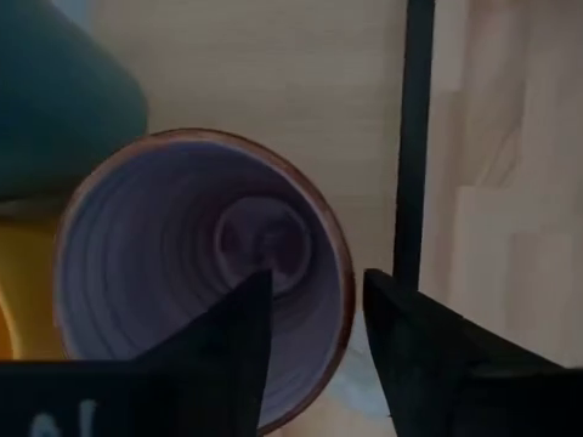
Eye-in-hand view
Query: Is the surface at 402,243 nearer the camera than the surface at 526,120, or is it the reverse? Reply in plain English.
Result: Going with the surface at 402,243.
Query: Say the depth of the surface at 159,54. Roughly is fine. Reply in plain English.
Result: About 20 centimetres from the camera.
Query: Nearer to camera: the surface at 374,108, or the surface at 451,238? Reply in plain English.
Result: The surface at 374,108 is closer.
